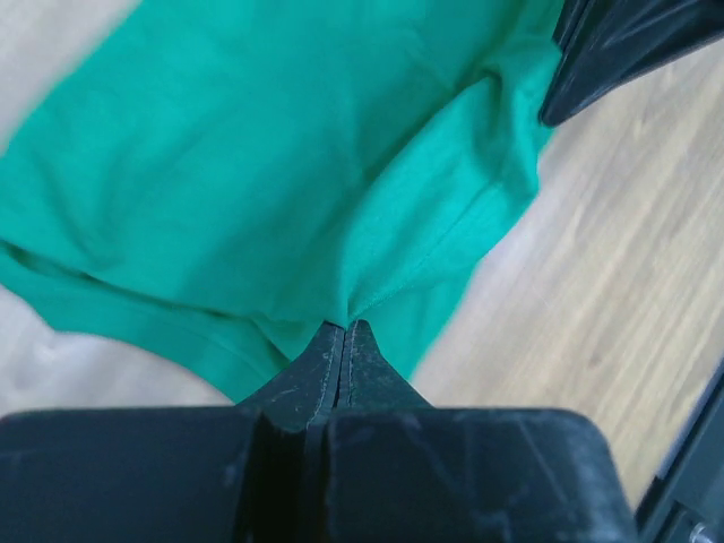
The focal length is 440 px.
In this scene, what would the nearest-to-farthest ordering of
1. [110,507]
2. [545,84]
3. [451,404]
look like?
[110,507] < [545,84] < [451,404]

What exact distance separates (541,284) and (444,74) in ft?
0.48

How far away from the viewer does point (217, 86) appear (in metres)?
0.22

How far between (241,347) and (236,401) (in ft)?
0.09

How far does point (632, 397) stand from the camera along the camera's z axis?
32.5 centimetres

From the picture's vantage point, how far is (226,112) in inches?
8.60

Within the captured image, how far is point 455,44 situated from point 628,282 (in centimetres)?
20.4

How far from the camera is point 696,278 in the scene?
33.7cm

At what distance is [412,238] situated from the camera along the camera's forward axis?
17.8 cm

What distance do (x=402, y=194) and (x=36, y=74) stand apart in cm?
17.5

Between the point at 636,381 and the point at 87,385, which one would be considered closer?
the point at 87,385

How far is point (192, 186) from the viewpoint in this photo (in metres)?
0.22

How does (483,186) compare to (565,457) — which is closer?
(565,457)

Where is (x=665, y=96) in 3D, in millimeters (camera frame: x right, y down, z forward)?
(216, -130, 314)

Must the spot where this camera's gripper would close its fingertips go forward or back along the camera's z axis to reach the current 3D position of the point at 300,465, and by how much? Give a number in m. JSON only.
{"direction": "back", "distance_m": 0.100}

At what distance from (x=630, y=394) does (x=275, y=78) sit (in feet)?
1.05

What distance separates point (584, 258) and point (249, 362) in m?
0.23

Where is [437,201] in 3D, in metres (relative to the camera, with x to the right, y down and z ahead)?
(0.030, -0.032, 0.186)

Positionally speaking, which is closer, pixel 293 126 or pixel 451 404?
pixel 293 126

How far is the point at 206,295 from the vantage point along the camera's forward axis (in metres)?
0.22

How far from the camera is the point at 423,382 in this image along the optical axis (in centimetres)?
27.0

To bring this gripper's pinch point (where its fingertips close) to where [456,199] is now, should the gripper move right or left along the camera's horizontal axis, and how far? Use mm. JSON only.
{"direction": "right", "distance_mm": 45}

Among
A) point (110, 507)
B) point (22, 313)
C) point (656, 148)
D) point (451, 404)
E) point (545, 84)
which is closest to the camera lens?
point (110, 507)

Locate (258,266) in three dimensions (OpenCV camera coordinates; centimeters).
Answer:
(-5.5, -0.6, 22.8)

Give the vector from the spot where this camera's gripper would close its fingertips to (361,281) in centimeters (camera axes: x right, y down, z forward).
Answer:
(0.4, -1.5, 1.4)

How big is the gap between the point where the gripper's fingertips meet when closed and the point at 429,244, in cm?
5.4

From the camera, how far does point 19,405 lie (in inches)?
8.08
